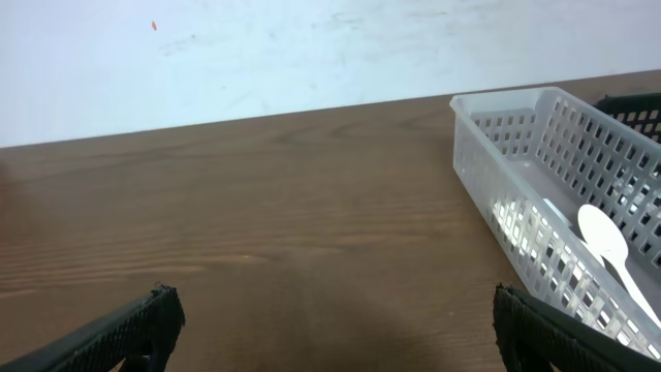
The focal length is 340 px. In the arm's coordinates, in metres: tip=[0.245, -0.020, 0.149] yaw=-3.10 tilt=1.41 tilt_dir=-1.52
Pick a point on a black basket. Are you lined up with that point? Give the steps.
Black basket: pixel (634, 110)
Spot straight below the gripper: below the image
Gap right in the image: about 0.319 m
Gap up in the image: about 0.283 m
Image right, in the arm's axes = (cos(yaw), sin(yaw)) = (cos(-3.10), sin(-3.10)) = (-0.999, -0.042)
Image up, in the arm's axes = (-sin(yaw), cos(yaw)) = (0.042, -0.999)
Move = gap right * image right + gap up * image up = 0.319 * (-0.999, -0.042) + 0.283 * (0.042, -0.999) = (-0.307, -0.296) m
Target = tip + move = (0.245, -0.020) + (-0.307, -0.296) = (-0.062, -0.316) m
Length of the move = sqrt((-0.307)^2 + (-0.296)^2) = 0.426 m
Lined up (within 0.02 m)? 0.426 >= 0.02, so no
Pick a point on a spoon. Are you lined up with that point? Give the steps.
Spoon: pixel (600, 231)
Spot straight below the gripper: below the image
Gap right in the image: about 0.232 m
Gap up in the image: about 0.163 m
Image right, in the arm's axes = (cos(yaw), sin(yaw)) = (cos(-3.10), sin(-3.10)) = (-0.999, -0.042)
Image up, in the arm's axes = (-sin(yaw), cos(yaw)) = (0.042, -0.999)
Move = gap right * image right + gap up * image up = 0.232 * (-0.999, -0.042) + 0.163 * (0.042, -0.999) = (-0.225, -0.173) m
Target = tip + move = (0.245, -0.020) + (-0.225, -0.173) = (0.020, -0.193) m
Length of the move = sqrt((-0.225)^2 + (-0.173)^2) = 0.284 m
Lined up (within 0.02 m)? 0.284 >= 0.02, so no
